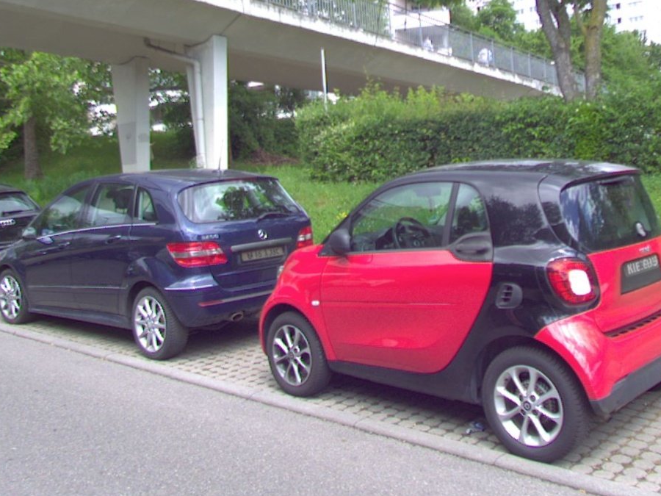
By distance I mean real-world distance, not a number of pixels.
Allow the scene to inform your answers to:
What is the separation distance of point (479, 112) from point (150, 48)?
415 inches

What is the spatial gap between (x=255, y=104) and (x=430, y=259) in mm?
32479

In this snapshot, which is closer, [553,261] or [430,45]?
[553,261]

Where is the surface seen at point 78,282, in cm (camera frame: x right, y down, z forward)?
(-241, 31, 722)

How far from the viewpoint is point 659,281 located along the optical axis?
4104 mm

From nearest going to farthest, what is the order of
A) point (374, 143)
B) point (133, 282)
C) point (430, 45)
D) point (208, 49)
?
point (133, 282) → point (374, 143) → point (208, 49) → point (430, 45)

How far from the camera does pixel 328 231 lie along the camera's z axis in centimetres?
477

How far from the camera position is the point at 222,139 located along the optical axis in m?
18.3

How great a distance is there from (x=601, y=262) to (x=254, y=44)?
16642 millimetres

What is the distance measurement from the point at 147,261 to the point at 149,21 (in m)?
11.6

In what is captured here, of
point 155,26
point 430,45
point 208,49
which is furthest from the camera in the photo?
point 430,45

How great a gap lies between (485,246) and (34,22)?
1563cm

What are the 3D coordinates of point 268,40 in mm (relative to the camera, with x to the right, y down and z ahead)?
(-1648, -5374, 19175)

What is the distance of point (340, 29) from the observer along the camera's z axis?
20466 mm

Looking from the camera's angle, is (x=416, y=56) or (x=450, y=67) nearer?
(x=416, y=56)

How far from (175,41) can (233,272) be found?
1285 centimetres

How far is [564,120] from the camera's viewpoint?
10.4 meters

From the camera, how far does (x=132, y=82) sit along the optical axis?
19746 mm

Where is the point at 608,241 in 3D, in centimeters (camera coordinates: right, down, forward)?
(147, -3, 381)

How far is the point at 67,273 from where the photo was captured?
714 cm

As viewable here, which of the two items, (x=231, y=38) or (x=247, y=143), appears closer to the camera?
(x=231, y=38)

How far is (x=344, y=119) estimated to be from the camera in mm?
13828

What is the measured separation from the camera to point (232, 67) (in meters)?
22.3
